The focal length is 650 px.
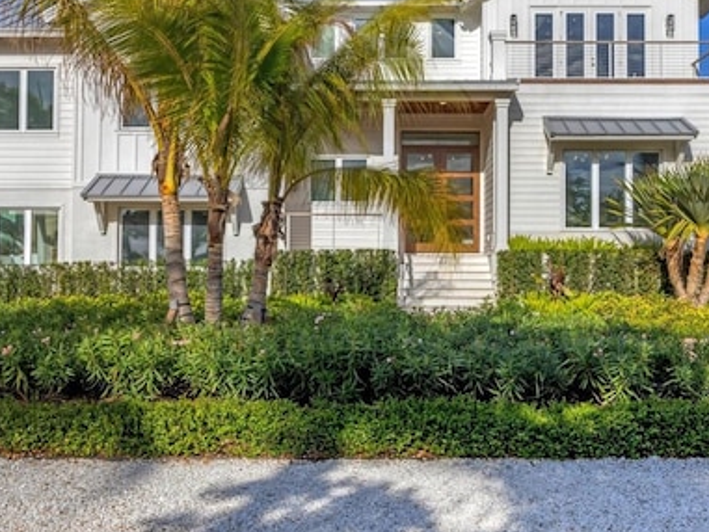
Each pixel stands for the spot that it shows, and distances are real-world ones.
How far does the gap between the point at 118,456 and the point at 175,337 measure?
1.52 metres

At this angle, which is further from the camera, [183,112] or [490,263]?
[490,263]

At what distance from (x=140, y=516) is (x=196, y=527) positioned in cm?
41

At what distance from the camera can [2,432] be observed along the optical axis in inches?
201

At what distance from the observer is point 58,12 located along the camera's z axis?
700 cm

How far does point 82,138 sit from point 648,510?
14.4m

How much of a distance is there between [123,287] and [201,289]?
1.86 m

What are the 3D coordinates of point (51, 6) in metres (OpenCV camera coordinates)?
(-3.23, -2.77, 6.98)

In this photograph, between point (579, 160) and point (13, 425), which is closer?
point (13, 425)

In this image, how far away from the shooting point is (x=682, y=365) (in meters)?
5.77

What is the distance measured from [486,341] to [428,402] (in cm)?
122

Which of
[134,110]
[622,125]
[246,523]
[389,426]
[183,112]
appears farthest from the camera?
[622,125]

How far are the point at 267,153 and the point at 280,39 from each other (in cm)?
136

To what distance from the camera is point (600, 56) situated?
51.0 feet

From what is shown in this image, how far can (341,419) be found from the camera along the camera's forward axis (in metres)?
5.07

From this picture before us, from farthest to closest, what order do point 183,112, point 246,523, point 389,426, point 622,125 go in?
point 622,125 → point 183,112 → point 389,426 → point 246,523

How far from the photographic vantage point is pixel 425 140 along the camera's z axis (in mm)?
16526

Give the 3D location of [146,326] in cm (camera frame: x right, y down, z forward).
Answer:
(-230, 67, 727)

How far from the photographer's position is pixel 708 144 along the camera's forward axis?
47.9ft

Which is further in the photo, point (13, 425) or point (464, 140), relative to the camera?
point (464, 140)

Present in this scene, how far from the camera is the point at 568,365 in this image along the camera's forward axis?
5.74 m

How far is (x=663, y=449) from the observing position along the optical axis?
4929mm

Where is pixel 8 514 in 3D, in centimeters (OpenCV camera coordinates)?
(-212, 153, 407)
